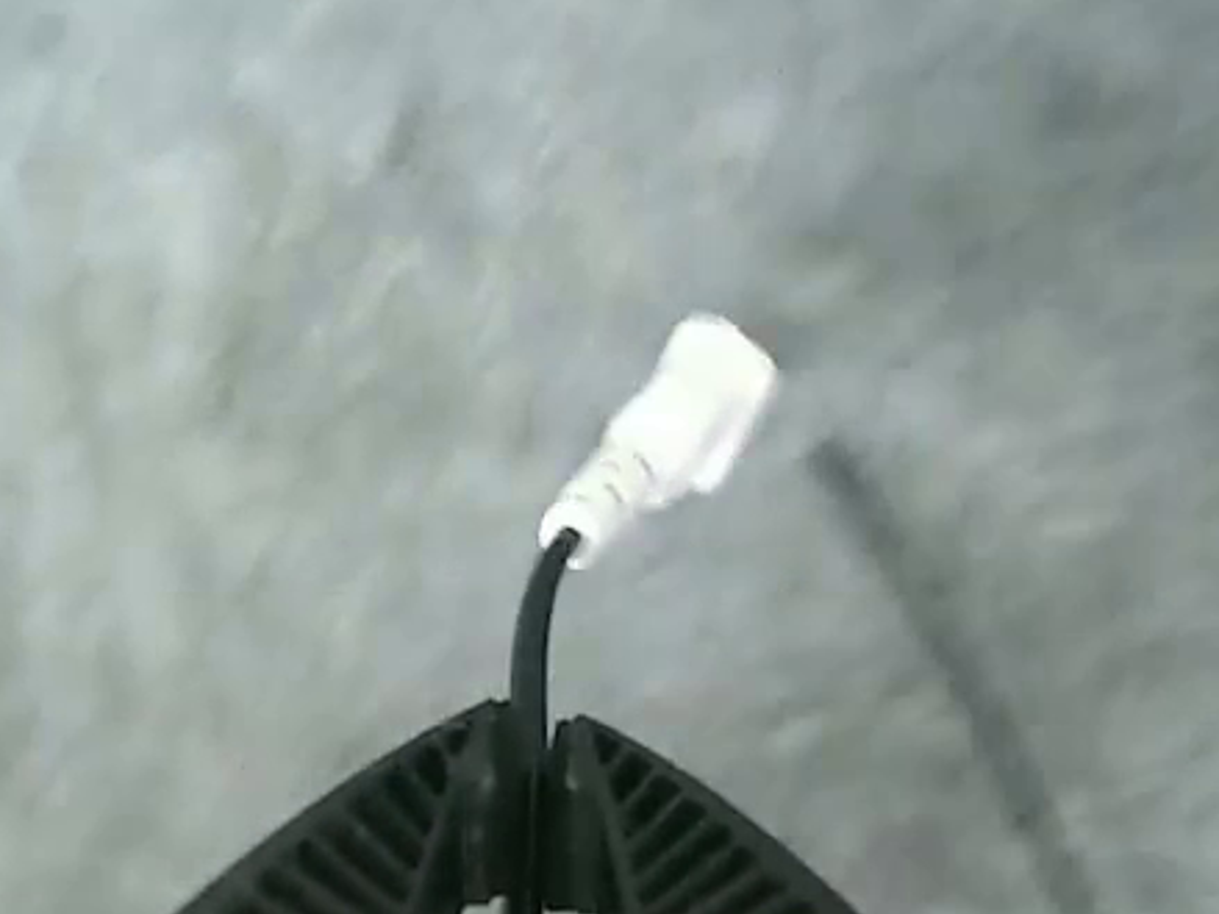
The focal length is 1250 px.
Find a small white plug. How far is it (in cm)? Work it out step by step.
Location: (684, 429)
Endpoints: (613, 417), (713, 488)
Apparent span = √((713 − 613)² + (488 − 417)²) = 123 px
Actual span ≈ 2.1 cm
Depth = focal length × actual span ÷ apparent span = 1250 × 2.1 ÷ 123 = 21.3 cm
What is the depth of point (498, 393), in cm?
20.3
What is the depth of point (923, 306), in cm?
19.9
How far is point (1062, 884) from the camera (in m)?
0.242
